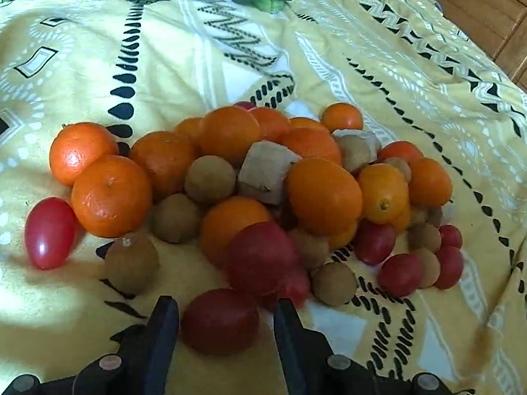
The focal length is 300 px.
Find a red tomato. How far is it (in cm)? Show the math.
Pixel: (219, 327)
Endpoints: (219, 288), (219, 356)
Size in pixels = 356 − 288 = 68 px
Actual size ≈ 2.7 cm
Distance = focal length × actual size ÷ size in pixels = 300 × 2.7 ÷ 68 = 11.9 cm
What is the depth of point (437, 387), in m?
0.06
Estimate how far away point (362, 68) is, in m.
0.35
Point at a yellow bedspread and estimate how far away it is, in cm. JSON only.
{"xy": [402, 63], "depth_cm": 44.3}
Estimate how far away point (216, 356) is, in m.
0.11
